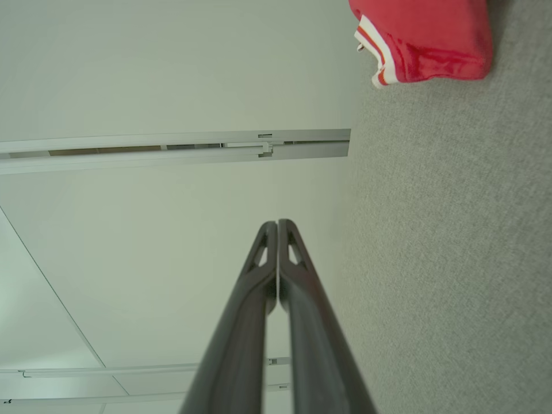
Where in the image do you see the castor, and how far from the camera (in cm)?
castor not found
